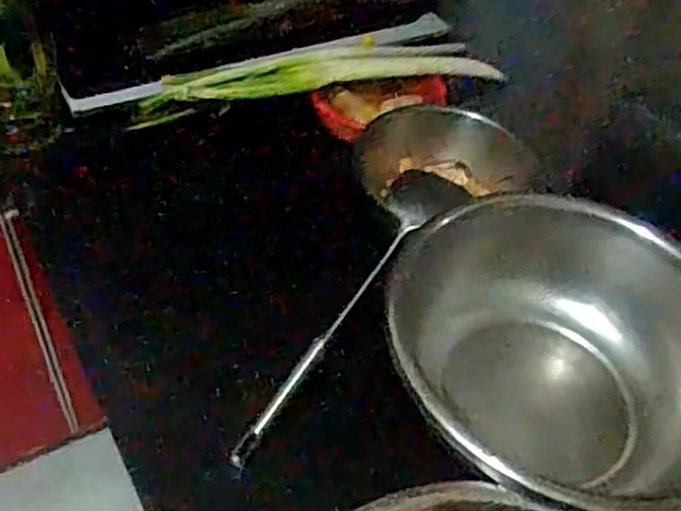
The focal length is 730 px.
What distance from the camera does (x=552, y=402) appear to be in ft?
2.532

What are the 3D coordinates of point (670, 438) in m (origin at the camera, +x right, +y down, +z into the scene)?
(0.299, 0.166, 0.672)

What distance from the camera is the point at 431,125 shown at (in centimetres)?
88.0

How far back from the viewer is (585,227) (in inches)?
29.04

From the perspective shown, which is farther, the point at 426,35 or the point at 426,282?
the point at 426,35

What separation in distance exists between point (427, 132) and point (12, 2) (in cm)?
48.8

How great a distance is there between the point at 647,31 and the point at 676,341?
0.348 metres

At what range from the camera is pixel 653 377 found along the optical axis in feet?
2.301

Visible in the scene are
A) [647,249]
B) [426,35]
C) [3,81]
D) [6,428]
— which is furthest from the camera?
[6,428]

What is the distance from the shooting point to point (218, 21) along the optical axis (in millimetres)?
886

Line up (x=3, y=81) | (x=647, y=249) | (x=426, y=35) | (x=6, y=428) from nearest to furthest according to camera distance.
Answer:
(x=647, y=249) < (x=3, y=81) < (x=426, y=35) < (x=6, y=428)

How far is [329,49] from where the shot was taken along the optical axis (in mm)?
917

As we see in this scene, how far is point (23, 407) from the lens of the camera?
1.293m

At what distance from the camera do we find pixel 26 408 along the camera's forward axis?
51.02 inches

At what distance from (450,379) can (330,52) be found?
0.438 metres

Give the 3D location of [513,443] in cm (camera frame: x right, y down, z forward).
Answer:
(18.4, 20.0, 78.3)

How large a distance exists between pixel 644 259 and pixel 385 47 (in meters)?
0.433

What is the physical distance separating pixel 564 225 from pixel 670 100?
0.200 metres

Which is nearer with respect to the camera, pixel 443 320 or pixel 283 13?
pixel 443 320

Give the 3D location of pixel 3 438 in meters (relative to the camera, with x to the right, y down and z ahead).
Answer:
(-0.594, 0.322, 1.275)

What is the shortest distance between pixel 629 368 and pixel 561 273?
114mm

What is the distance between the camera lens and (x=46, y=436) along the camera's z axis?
4.291 ft
